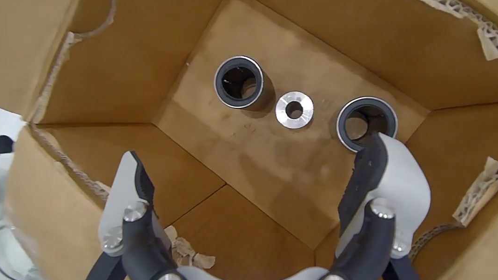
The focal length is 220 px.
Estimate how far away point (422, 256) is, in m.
0.13
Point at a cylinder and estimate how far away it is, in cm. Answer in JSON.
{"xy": [357, 119], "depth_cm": 25.9}
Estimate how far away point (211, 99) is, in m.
0.30
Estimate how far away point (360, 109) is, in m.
0.21
